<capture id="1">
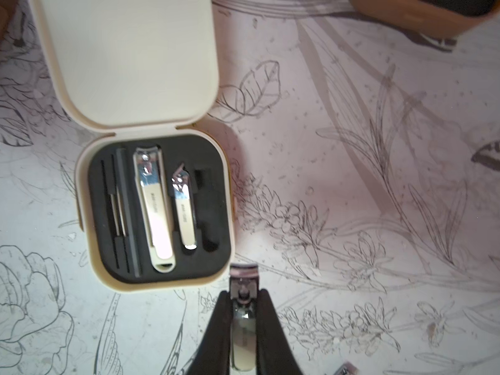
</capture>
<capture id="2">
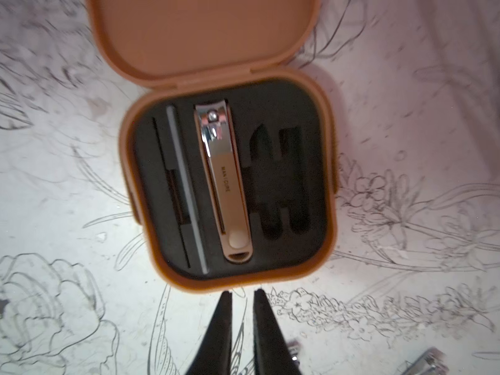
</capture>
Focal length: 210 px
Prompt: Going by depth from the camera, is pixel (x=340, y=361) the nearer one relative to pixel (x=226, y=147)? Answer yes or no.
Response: No.

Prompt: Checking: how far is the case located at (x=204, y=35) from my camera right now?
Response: That's 10.8 centimetres.

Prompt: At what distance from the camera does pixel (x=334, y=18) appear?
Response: Its depth is about 11.1 centimetres.

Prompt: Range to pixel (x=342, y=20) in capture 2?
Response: Approximately 11.1 centimetres.

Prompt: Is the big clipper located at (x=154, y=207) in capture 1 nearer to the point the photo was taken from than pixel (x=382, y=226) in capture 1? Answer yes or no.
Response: Yes.

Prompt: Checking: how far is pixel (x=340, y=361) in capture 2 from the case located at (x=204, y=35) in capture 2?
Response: I'd say 22.4 centimetres.

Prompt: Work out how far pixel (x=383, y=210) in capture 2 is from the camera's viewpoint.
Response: Looks like 13.7 centimetres.

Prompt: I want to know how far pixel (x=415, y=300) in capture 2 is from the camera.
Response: Pixel (x=415, y=300) in capture 2 sits about 15.3 centimetres away.

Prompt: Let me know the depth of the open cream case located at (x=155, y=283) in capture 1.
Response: Somewhere near 15.6 centimetres.

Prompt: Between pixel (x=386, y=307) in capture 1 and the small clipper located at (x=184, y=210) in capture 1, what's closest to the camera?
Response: The small clipper located at (x=184, y=210) in capture 1, I think.

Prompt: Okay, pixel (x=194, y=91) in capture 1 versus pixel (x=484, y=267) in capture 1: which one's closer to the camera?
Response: Pretty sure it's pixel (x=194, y=91) in capture 1.

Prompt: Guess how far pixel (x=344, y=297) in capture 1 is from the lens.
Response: The camera is 17.7 centimetres from pixel (x=344, y=297) in capture 1.

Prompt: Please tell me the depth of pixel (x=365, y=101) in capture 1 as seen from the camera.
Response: 16.0 centimetres, roughly.

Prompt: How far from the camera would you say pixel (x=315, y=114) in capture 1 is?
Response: Somewhere near 16.0 centimetres.

